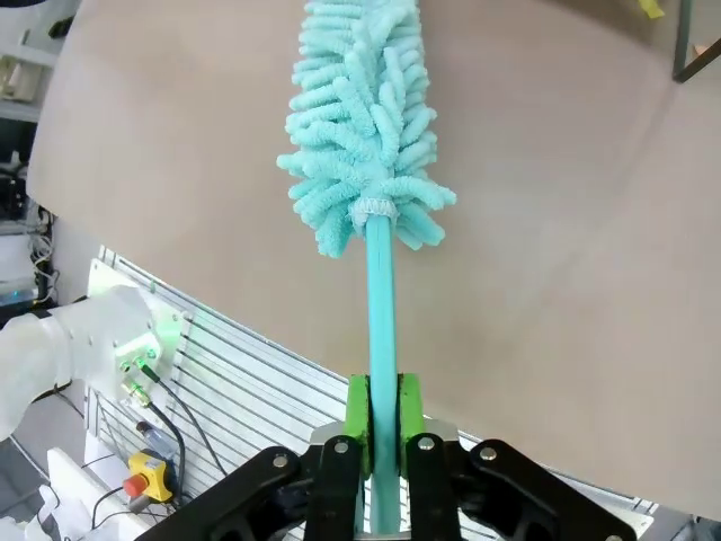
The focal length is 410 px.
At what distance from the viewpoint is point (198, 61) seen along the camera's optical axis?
408 millimetres

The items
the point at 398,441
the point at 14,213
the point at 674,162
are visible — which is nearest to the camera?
the point at 398,441

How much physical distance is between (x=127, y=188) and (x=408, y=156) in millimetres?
448

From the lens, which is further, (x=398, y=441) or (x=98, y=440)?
(x=98, y=440)

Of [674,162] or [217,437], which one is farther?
[217,437]

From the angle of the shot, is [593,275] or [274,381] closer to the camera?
[593,275]

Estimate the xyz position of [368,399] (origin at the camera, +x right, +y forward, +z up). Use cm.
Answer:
(0.6, 12.9, -3.8)

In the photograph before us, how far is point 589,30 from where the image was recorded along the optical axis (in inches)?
10.39

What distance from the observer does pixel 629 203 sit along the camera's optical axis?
0.915 feet

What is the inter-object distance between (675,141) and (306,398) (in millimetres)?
538

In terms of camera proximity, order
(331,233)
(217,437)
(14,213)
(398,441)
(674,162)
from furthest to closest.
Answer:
(14,213) → (217,437) → (674,162) → (331,233) → (398,441)

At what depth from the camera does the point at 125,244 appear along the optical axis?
48.3 centimetres

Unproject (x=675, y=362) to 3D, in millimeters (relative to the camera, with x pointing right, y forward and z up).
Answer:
(288, 276, -71)

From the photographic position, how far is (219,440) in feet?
2.048

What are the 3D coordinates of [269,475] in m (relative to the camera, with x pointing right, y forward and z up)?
(-0.019, 0.090, -0.046)

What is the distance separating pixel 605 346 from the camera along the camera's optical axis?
0.301m

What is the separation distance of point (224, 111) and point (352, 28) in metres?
0.283

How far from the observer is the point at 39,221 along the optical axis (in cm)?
163.0

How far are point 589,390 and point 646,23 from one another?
337 mm

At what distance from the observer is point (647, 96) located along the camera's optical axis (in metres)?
0.256

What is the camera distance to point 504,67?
0.982ft

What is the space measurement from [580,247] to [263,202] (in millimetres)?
298

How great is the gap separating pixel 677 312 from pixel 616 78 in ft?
0.675
